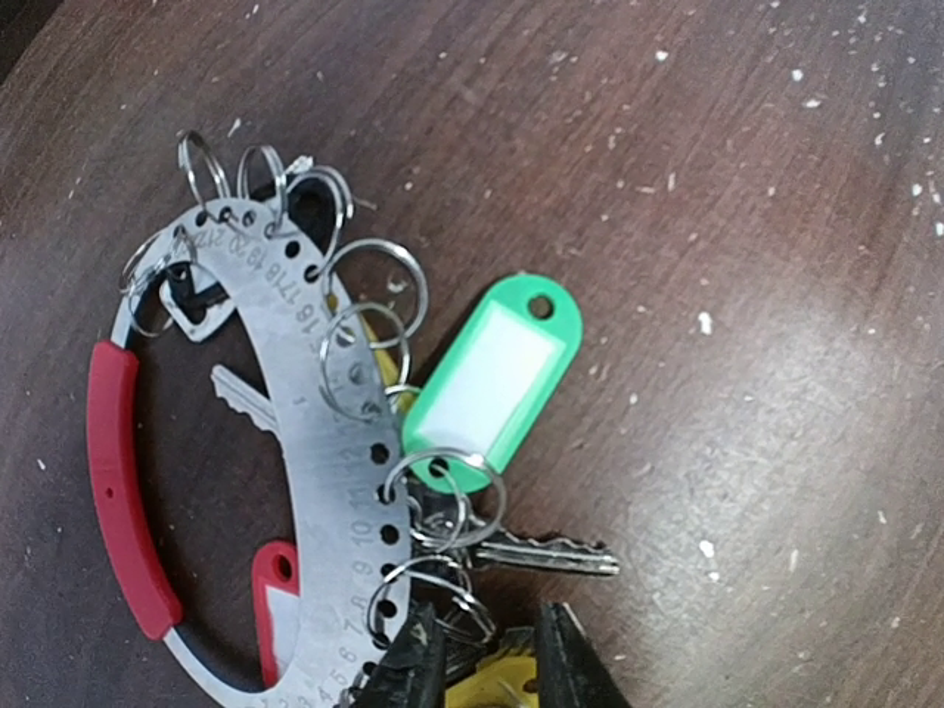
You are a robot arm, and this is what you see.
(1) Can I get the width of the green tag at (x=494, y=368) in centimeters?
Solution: 2.3 cm
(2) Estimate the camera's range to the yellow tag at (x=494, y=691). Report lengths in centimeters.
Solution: 9.7 cm
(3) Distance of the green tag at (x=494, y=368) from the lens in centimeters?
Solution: 9.9 cm
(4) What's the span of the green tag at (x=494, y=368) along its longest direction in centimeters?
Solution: 4.0 cm
